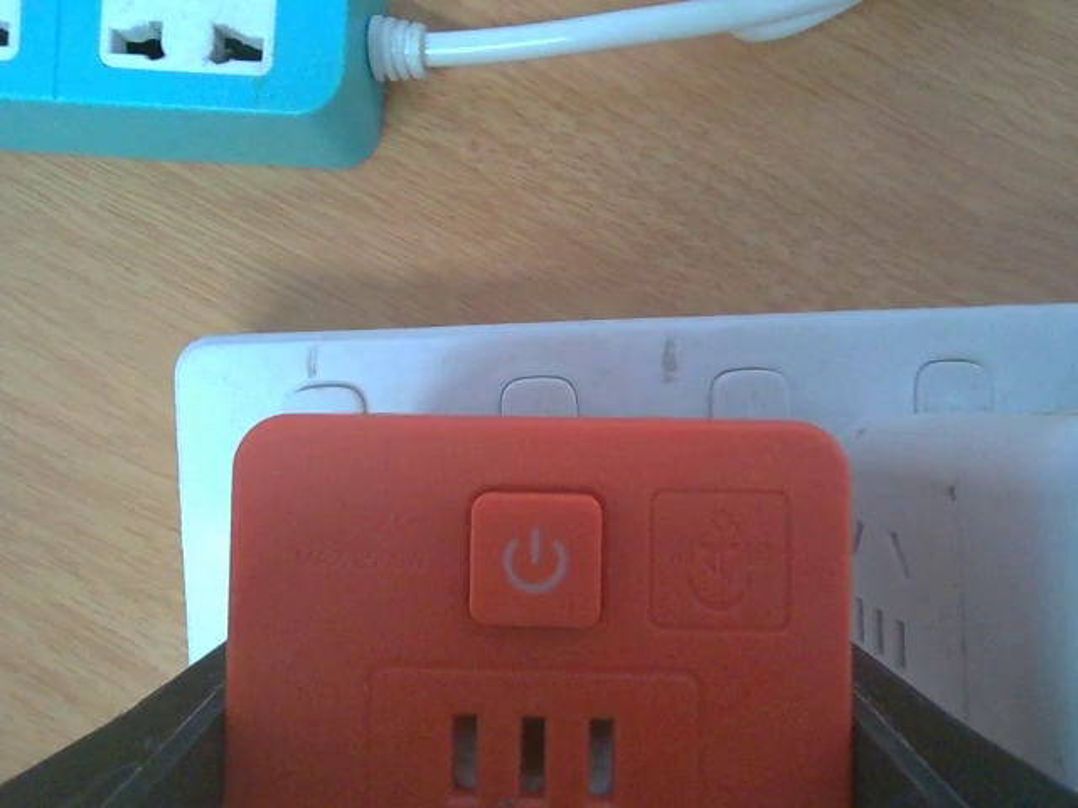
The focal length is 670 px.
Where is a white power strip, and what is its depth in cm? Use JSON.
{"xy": [940, 399], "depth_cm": 12.4}
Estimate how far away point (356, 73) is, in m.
0.137
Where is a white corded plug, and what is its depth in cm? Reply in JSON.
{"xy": [401, 46], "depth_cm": 14.4}
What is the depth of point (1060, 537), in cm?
7.1
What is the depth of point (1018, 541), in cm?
7.6
